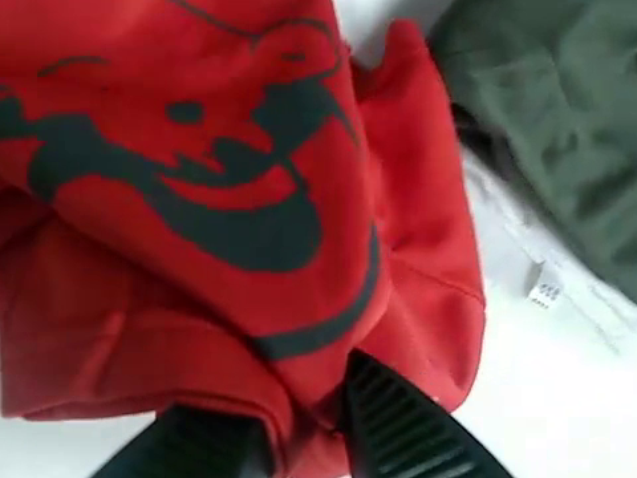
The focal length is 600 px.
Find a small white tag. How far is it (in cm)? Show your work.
Pixel: (544, 294)
Edges: (540, 307), (554, 271)
Apparent size = sqrt((554 - 540)**2 + (307 - 271)**2) = 39 px
Physical size ~ 1.6 cm
Distance = focal length * physical size / apparent size = 600 * 1.6 / 39 = 24.6 cm
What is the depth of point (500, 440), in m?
0.250
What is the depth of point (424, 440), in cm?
9.9
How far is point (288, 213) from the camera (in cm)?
12.8
